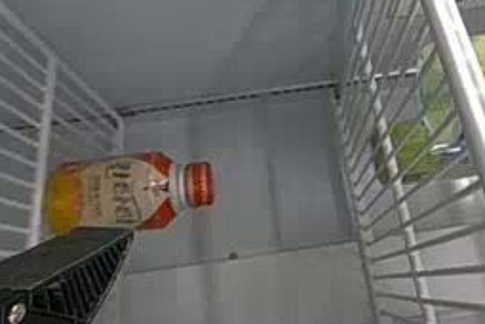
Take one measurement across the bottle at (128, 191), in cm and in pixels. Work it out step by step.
Physical span ≈ 12.8 cm
Edge pixels: (46, 193), (211, 189)
Span in pixels = sqrt((211 - 46)^2 + (193 - 189)^2) = 165 px
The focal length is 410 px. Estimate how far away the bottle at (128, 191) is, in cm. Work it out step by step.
Distance from the camera = focal length * physical span / span in pixels = 410 * 12.8 / 165 = 31.8 cm
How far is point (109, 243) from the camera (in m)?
0.167
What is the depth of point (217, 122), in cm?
54.0
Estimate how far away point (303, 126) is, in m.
0.537
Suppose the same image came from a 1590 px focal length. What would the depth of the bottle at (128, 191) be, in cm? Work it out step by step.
Distance from the camera = focal length * physical span / span in pixels = 1590 * 12.8 / 165 = 123.3 cm
